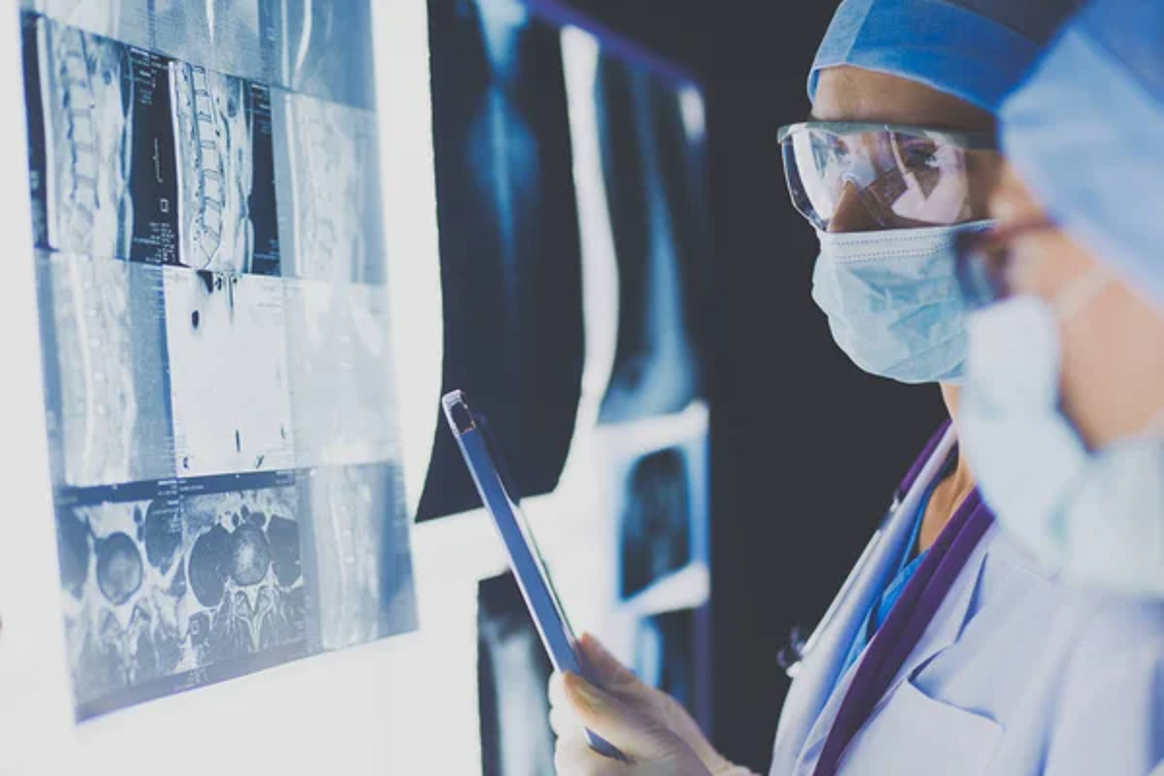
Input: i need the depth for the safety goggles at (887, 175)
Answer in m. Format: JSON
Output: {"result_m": 1.143}
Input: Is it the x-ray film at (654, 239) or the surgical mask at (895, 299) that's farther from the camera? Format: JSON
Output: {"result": "x-ray film"}
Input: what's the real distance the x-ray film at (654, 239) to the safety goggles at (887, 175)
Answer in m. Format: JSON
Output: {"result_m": 0.440}
